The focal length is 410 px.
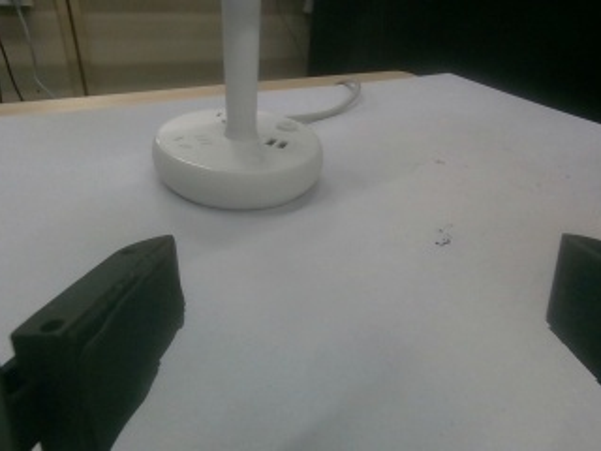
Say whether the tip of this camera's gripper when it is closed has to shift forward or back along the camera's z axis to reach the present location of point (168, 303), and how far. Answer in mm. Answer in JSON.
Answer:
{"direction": "back", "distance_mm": 29}

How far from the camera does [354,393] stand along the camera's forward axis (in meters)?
0.166

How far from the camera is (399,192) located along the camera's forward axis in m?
0.311

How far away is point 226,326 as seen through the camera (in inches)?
7.42

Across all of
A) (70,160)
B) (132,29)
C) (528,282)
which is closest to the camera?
(528,282)

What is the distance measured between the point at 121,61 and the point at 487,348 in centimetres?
152.4

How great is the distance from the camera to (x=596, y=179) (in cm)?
37.1

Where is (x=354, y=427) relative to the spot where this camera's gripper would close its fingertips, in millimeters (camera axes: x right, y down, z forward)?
(4, 69, 41)

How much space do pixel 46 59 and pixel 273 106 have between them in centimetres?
116.5

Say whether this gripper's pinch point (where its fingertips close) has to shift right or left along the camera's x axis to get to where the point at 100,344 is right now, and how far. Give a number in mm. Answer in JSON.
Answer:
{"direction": "left", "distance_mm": 47}

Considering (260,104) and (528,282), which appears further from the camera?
(260,104)

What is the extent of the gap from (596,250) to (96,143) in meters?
0.340

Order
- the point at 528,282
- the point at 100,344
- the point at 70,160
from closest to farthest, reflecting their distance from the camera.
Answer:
the point at 100,344 → the point at 528,282 → the point at 70,160

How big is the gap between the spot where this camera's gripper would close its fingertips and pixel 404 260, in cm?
13.7

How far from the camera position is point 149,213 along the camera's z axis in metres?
0.256

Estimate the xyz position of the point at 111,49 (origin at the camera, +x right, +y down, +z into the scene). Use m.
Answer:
(-0.617, -0.576, 1.369)

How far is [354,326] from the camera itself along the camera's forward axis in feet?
0.641

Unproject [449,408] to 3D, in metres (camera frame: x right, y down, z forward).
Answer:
(0.061, 0.075, 0.163)

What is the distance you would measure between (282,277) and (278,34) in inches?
65.05

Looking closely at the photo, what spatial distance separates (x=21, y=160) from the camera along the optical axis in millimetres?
295

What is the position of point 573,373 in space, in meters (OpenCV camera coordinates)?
(0.129, 0.069, 0.183)

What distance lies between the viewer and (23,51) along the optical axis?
3.969 feet

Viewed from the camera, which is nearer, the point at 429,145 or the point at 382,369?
the point at 382,369

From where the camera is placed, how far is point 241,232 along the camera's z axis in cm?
25.0

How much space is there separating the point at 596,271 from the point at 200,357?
14.8cm

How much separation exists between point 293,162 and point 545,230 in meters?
0.188
